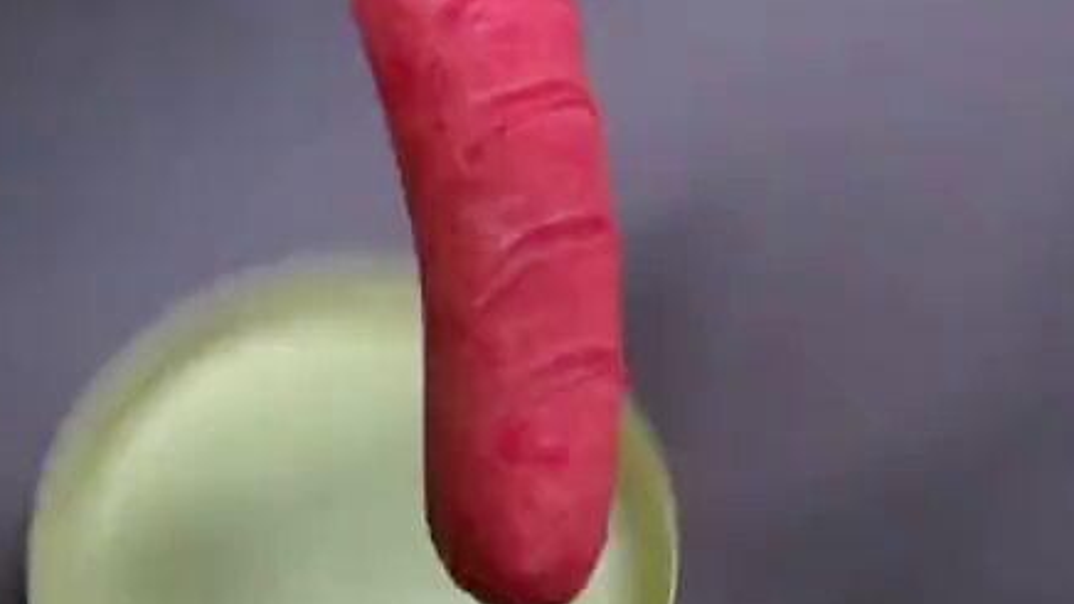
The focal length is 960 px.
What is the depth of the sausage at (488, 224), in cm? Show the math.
Real size ≈ 2.5 cm
Opposite edges: (415, 236), (612, 206)
Apparent size = √((612 − 415)² + (236 − 206)²) = 199 px
Distance from the camera = focal length × real size ÷ apparent size = 960 × 2.5 ÷ 199 = 12.1 cm
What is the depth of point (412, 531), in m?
0.292
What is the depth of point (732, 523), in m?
0.317
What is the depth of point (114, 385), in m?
0.253
